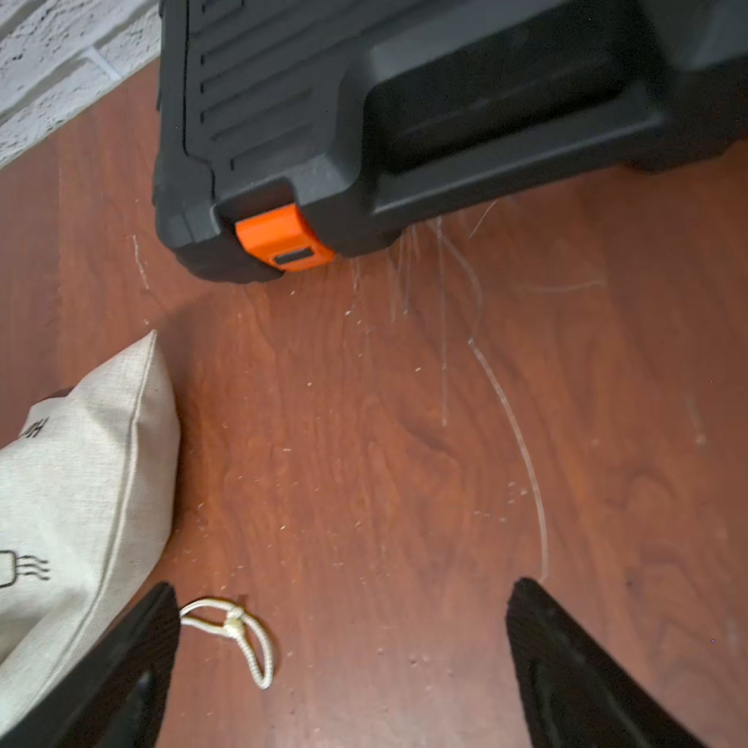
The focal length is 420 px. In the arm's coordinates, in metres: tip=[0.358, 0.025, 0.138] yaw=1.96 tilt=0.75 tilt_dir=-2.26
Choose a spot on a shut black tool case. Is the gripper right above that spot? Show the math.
Shut black tool case: pixel (415, 97)
Going straight down, the gripper lands at: (453, 522)
Error right in the image ≈ 0.001 m
Error up in the image ≈ 0.181 m
Image right, in the arm's axes = (cos(yaw), sin(yaw)) = (cos(1.96), sin(1.96)) = (-0.379, 0.925)
Image up, in the arm's axes = (-sin(yaw), cos(yaw)) = (-0.925, -0.379)
Move = error right × image right + error up × image up = 0.001 × (-0.379, 0.925) + 0.181 × (-0.925, -0.379) = (-0.168, -0.068) m
Goal = tip + move = (0.358, 0.025) + (-0.168, -0.068) = (0.190, -0.043) m
Length of the move = √((-0.168)² + (-0.068)²) = 0.181 m
Lined up (within 0.02 m)? 0.181 ≥ 0.02, so no
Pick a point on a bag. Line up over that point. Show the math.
Bag: pixel (26, 551)
Going straight down, the gripper lands at: (453, 522)
Error right in the image ≈ -0.232 m
Error up in the image ≈ -0.023 m
Image right, in the arm's axes = (cos(yaw), sin(yaw)) = (cos(1.96), sin(1.96)) = (-0.379, 0.925)
Image up, in the arm's axes = (-sin(yaw), cos(yaw)) = (-0.925, -0.379)
Move = error right × image right + error up × image up = -0.232 × (-0.379, 0.925) + (-0.023) × (-0.925, -0.379) = (0.109, -0.206) m
Goal = tip + move = (0.358, 0.025) + (0.109, -0.206) = (0.467, -0.181) m
Length of the move = √(0.109² + (-0.206)²) = 0.233 m
Lined up to begin with (within 0.02 m)? 0.233 ≥ 0.02, so no
